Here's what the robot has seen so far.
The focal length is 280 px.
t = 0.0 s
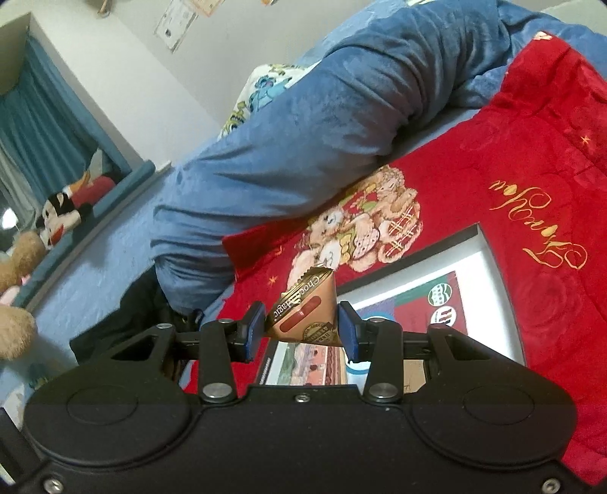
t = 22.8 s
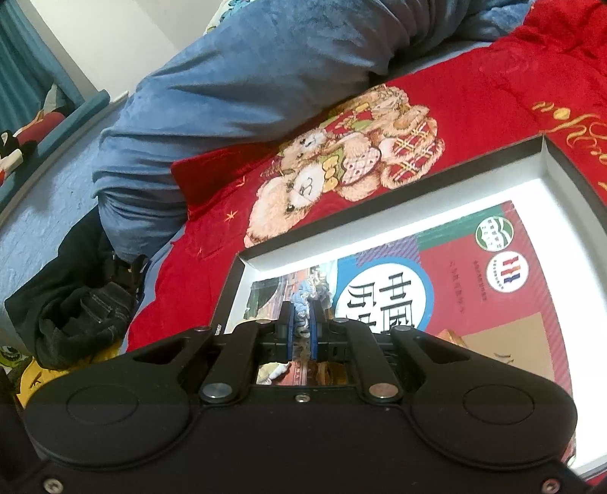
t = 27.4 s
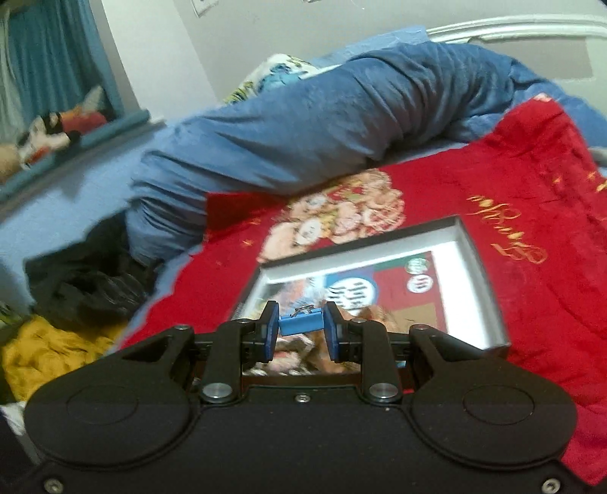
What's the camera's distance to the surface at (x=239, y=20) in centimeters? 105.3 cm.
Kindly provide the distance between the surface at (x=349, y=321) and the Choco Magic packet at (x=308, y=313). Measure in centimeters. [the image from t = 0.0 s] I'd say 3.0 cm.
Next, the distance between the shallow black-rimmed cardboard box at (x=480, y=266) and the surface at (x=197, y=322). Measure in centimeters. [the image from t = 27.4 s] Roughly 42.0 cm.
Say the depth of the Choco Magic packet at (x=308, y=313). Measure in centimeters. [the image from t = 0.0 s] The depth is 12.9 cm.
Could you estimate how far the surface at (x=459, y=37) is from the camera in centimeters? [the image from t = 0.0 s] It's about 42.9 cm away.
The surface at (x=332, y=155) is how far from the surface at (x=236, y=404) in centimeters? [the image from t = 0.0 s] Estimated: 57.2 cm.
